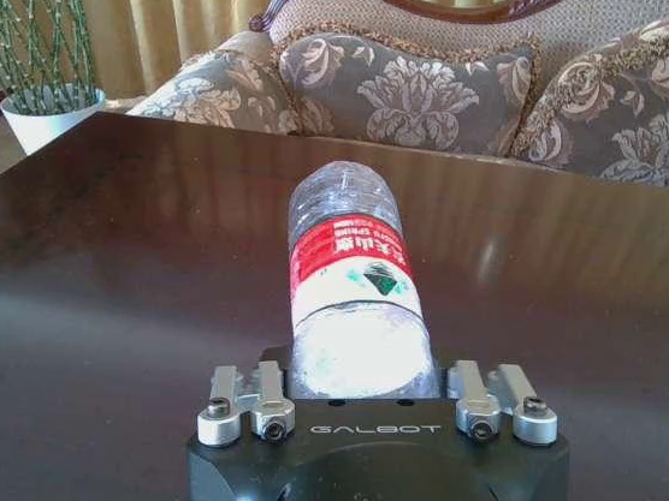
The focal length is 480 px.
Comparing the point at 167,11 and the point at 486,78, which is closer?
the point at 486,78

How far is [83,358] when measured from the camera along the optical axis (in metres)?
0.234

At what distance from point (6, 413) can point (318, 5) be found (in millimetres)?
1390

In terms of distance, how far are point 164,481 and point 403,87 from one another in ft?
3.968

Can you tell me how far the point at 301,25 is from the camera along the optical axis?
1.358m

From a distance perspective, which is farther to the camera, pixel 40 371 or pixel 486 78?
pixel 486 78

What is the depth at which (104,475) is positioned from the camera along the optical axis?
0.190m

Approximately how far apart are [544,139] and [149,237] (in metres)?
1.169

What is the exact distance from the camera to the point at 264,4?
1.985 metres

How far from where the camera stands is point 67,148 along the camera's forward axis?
0.400 m

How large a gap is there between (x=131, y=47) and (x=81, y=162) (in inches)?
82.56

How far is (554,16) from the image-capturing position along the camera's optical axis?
1315 mm

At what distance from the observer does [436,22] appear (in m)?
1.364

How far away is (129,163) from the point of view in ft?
1.264

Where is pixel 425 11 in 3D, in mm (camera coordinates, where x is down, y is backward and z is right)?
(-707, -1388, 268)

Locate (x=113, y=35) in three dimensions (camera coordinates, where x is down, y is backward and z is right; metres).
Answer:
(-0.977, -2.133, -1.000)

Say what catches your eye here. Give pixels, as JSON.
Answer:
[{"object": "bottle", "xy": [353, 292]}]

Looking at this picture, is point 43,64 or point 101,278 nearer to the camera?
point 101,278
